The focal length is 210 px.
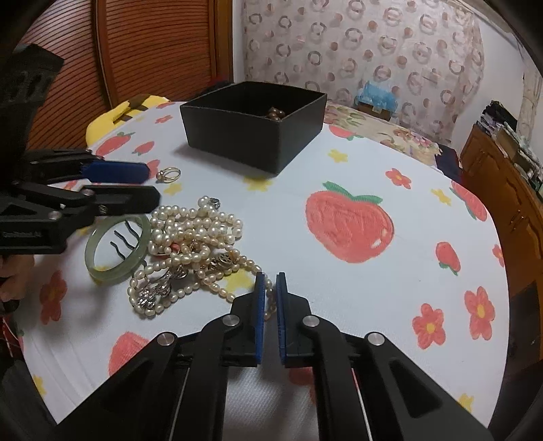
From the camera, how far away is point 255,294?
99 millimetres

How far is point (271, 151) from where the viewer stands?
177mm

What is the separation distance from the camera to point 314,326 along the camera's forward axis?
0.075m

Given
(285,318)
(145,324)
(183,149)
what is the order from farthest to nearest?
(183,149) → (145,324) → (285,318)

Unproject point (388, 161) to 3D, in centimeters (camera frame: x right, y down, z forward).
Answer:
(15.0, -8.6, 22.5)

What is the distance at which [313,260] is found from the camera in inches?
5.59

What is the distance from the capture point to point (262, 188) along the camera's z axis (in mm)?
185

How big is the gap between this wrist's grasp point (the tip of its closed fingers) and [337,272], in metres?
0.046

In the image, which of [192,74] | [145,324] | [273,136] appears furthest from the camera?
[192,74]

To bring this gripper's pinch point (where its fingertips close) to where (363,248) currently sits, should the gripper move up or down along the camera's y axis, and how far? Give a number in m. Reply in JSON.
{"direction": "up", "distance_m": 0.021}

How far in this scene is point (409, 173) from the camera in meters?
0.213

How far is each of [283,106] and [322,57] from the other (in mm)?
1867

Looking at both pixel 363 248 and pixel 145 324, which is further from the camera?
pixel 363 248

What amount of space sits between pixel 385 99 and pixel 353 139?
5.785 feet

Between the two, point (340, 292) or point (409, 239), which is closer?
point (340, 292)

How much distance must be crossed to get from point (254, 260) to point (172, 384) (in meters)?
0.099

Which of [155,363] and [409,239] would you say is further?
[409,239]

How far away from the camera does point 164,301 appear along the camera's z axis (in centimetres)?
11.4

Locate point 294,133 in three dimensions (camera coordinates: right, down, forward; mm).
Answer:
(23, -93, 186)

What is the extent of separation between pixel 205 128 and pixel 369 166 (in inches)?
7.36

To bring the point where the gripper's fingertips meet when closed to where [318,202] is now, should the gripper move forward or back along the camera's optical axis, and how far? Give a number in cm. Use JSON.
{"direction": "forward", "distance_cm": 4.6}

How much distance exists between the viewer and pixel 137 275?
0.117m

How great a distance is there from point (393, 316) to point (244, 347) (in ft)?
0.342

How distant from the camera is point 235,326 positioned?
0.075 m

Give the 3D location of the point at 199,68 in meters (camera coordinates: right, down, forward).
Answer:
(-0.422, -0.949, 0.911)

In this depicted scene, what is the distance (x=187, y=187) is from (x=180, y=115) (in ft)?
0.724

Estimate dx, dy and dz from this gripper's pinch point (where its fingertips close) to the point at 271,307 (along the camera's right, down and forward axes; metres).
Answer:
(-0.001, 0.010, -0.010)
